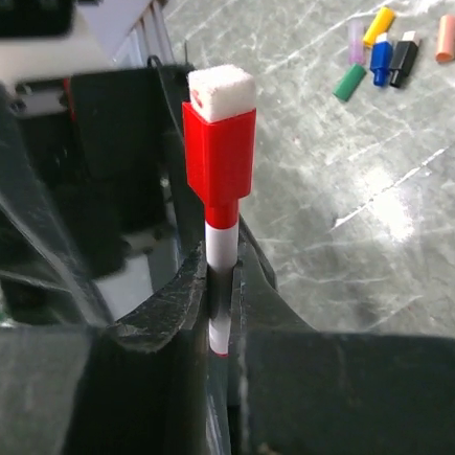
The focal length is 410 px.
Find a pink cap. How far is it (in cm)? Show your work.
Pixel: (448, 28)
Edges: (445, 61), (449, 14)
Apparent span = √((449 − 445)² + (61 − 14)²) = 47 px
Physical span ≈ 3.4 cm
Distance = focal length × physical span / apparent span = 410 × 3.4 / 47 = 29.7 cm
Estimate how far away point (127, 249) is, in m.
0.212
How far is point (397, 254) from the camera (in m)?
0.281
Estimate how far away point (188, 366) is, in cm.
6.1
